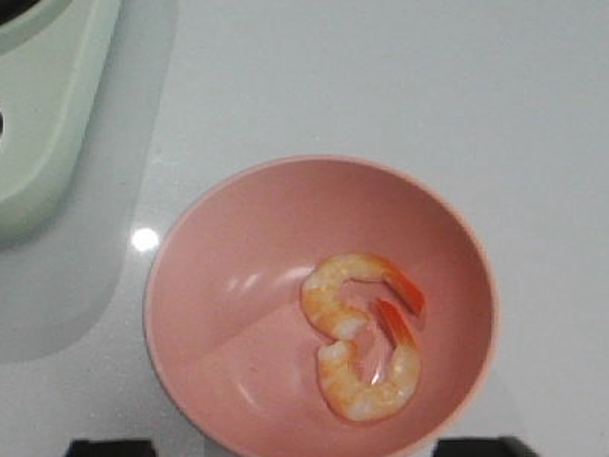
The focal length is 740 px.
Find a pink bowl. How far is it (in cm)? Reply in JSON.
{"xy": [233, 342], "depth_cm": 33.0}
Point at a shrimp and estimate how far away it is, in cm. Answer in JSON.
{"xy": [358, 401], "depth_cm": 31.2}
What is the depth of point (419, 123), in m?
0.40
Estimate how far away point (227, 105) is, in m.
0.41
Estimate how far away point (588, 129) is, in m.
0.39
